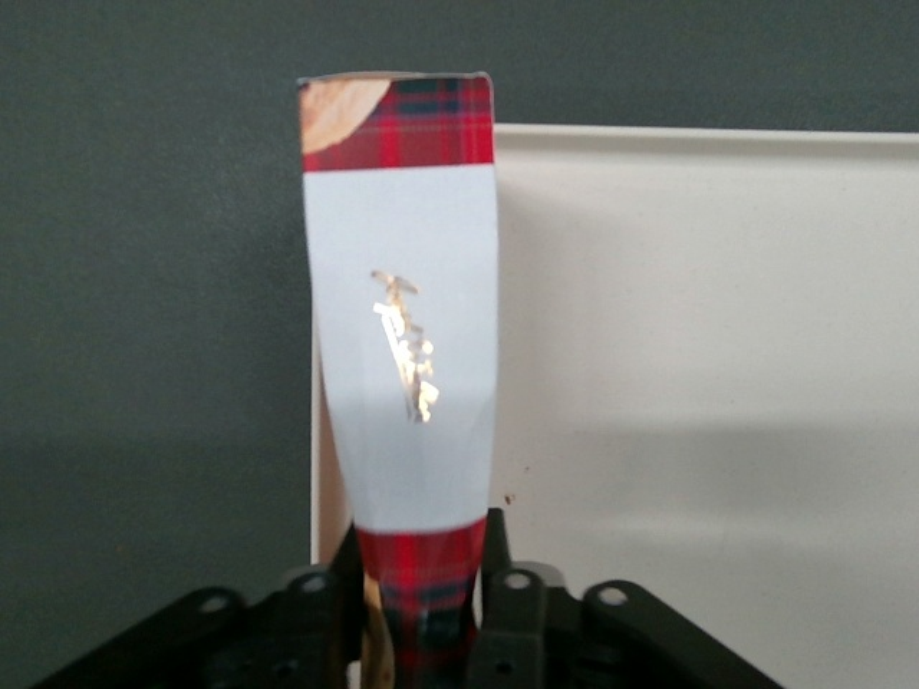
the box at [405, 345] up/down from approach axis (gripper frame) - up by 63 millimetres
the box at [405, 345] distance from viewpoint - 104 millimetres
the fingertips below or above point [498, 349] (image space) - below
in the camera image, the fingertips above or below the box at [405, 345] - below
